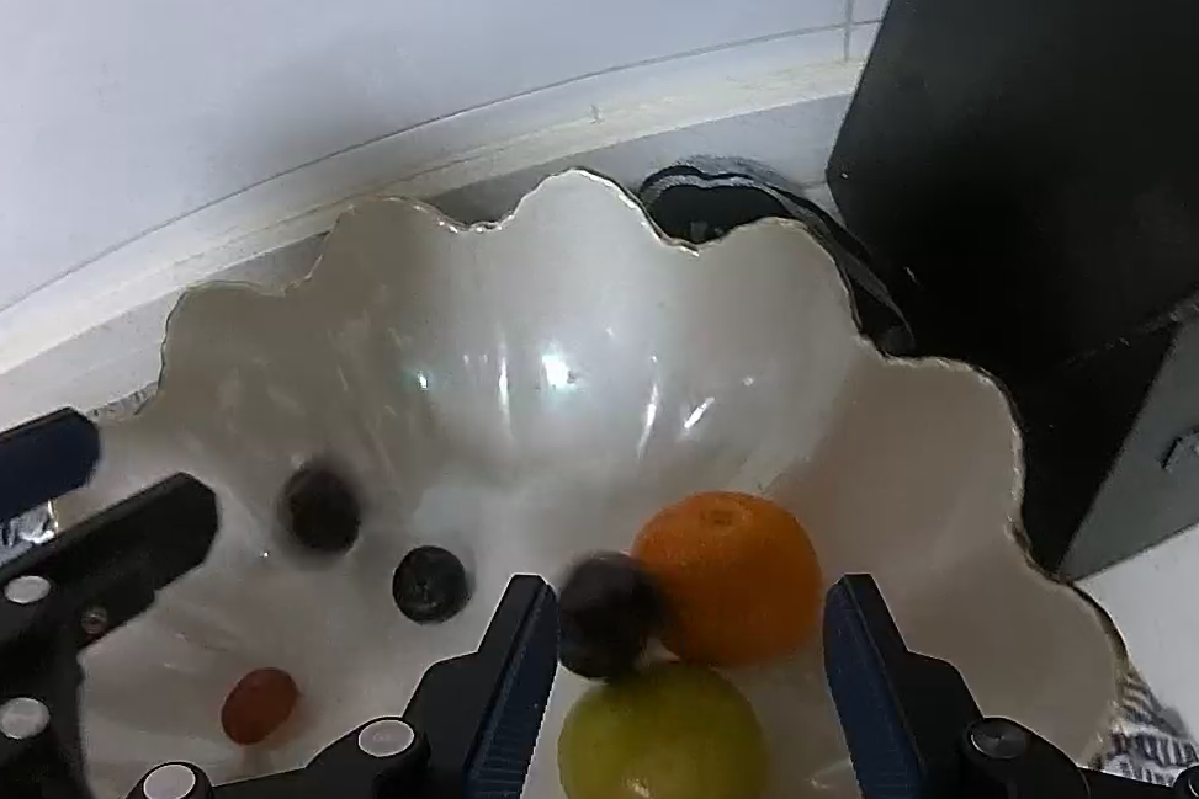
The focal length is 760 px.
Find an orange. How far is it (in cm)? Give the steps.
Location: (737, 574)
Opposite edges: (703, 492), (760, 660)
Size in pixels = sqrt((760 - 703)**2 + (660 - 492)**2) = 177 px
Actual size ~ 4.3 cm
Depth = focal length * actual size / size in pixels = 760 * 4.3 / 177 = 18.5 cm
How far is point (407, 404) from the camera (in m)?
0.217
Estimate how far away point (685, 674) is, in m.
0.157
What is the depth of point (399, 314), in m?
0.211
